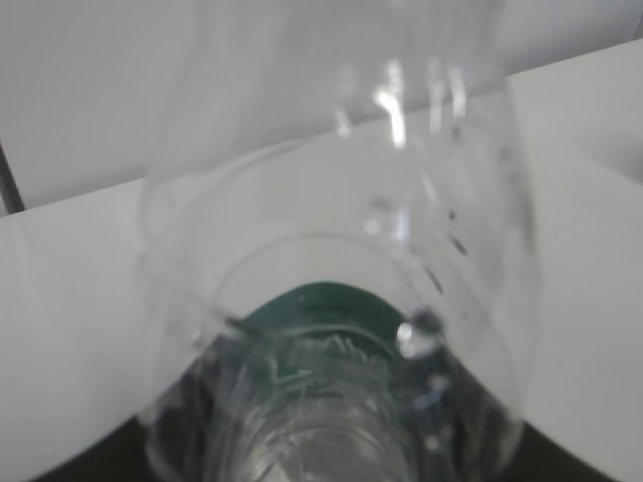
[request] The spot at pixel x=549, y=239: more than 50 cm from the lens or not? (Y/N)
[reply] N
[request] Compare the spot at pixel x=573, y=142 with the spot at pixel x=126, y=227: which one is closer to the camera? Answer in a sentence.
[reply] The spot at pixel x=126, y=227 is closer to the camera.
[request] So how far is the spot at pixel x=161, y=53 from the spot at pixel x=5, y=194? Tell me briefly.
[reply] About 11.2 cm.
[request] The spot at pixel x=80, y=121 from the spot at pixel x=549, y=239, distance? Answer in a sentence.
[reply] My estimate is 26.4 cm.
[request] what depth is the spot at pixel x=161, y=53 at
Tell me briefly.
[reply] Around 27.6 cm.
